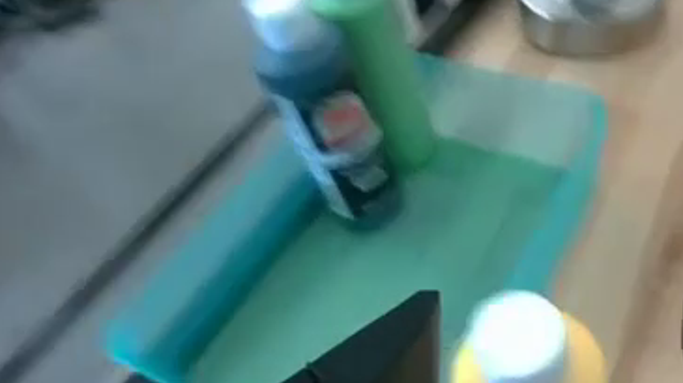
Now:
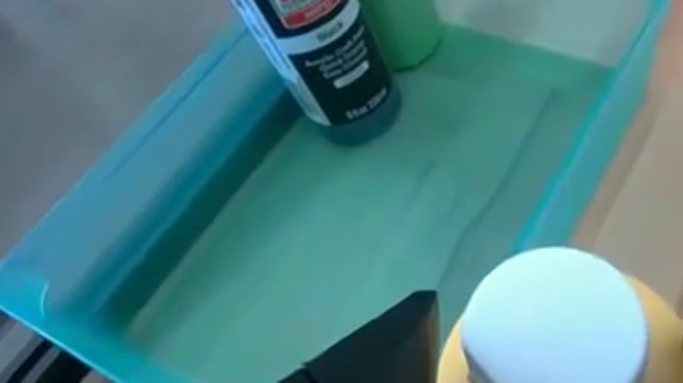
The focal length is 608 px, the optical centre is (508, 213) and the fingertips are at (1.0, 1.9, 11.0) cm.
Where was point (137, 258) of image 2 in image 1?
[201, 317]
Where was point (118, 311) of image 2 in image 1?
[183, 360]
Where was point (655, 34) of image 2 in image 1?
[597, 149]
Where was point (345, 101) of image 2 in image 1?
[363, 199]
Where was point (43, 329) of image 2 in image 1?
[136, 369]
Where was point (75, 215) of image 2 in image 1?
[160, 285]
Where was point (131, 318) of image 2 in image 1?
[192, 367]
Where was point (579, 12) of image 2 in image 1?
[540, 130]
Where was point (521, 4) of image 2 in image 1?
[497, 123]
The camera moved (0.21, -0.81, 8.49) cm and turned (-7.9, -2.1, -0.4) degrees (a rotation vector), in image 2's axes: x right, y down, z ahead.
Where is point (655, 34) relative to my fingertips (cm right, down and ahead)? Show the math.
Same point in image 1: (597, 149)
Lens distortion: small
Corrected for the turn = (597, 149) rotated by (7.9, 2.1, 0.4) degrees = (623, 62)
Parallax in x = 623 - 655 = -32 px
Pixels from centre = 623 - 508 = 115 px
Depth = (focal length · move right - pixels from centre · move ahead) / parallax = (608 · 0.21 - 115 · 8.49) / (-32) = (127.68 - 976.35) / (-32) = -848.67 / (-32) = 26.5 cm
Right of the camera = (x - centre x) · depth / focal length = (655 - 508) · 26.5 / 608 = 6.4 cm
Down from the camera = (y - centre y) · depth / focal length = (34 - 213) · 26.5 / 608 = -7.8 cm
From the fingertips = (right, down, depth) - fingertips = (6.4, -7.8, 26.5) - (1.0, 1.9, 11.0) = (5.4, -9.7, 15.5) cm
Is that point where the fingertips would close? no
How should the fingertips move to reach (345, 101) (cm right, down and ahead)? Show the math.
Same point in image 1: (363, 199)
Lens distortion: small
Corrected for the turn = (363, 199) rotated by (7.9, 2.1, 0.4) degrees = (385, 114)
Parallax in x = 385 - 345 = 40 px
Pixels from centre = 385 - 508 = -123 px
Depth = (focal length · move right - pixels from centre · move ahead) / parallax = (608 · 0.21 - (-123) · 8.49) / 40 = (127.68 - (-1044.27)) / 40 = 1171.95 / 40 = 29.3 cm
Right of the camera = (x - centre x) · depth / focal length = (345 - 508) · 29.3 / 608 = -7.9 cm
Down from the camera = (y - centre y) · depth / focal length = (101 - 213) · 29.3 / 608 = -5.4 cm
From the fingertips = (right, down, depth) - fingertips = (-7.9, -5.4, 29.3) - (1.0, 1.9, 11.0) = (-8.9, -7.3, 18.3) cm
Is that point where the fingertips would close? no
